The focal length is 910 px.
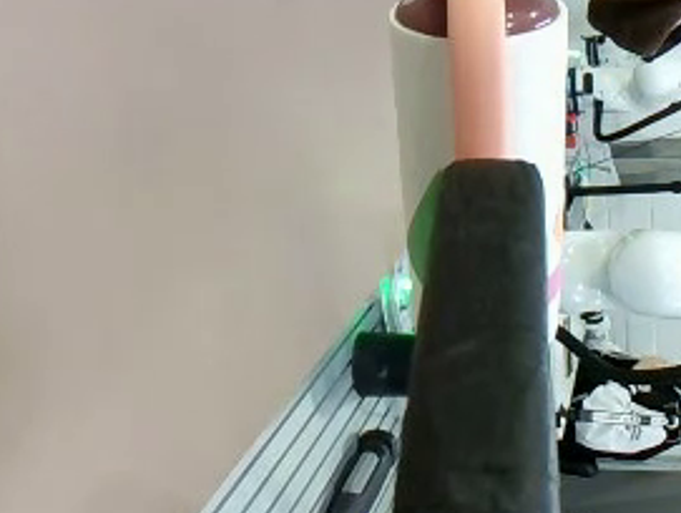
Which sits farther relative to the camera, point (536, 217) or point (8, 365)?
point (8, 365)

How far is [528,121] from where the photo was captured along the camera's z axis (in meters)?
0.18

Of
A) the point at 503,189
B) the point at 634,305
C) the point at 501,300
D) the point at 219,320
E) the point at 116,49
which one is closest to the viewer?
the point at 501,300

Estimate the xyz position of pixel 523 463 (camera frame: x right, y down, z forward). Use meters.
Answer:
(0.021, 0.023, 0.099)

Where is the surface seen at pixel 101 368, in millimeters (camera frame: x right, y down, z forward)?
(-101, 46, 373)

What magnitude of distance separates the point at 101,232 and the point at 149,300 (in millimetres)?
47

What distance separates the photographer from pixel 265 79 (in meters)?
0.53

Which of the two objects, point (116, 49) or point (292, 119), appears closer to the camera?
point (116, 49)

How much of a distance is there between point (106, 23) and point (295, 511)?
2.030ft

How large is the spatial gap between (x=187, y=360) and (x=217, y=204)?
85 millimetres

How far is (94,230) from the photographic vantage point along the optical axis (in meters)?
0.37

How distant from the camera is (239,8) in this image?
50.0 centimetres

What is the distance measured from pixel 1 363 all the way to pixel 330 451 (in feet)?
2.29

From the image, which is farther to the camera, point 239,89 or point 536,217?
point 239,89

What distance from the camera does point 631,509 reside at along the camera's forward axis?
3.98 meters

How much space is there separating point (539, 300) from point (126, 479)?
0.995ft

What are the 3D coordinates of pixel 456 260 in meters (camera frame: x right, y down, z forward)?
(0.017, 0.001, 0.131)

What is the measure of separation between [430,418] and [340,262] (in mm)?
532

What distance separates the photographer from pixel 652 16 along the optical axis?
0.96m

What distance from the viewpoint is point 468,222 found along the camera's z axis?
0.454ft

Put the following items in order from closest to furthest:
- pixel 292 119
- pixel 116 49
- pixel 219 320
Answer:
pixel 116 49
pixel 219 320
pixel 292 119

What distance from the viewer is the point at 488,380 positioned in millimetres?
110

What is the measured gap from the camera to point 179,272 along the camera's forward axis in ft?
1.43
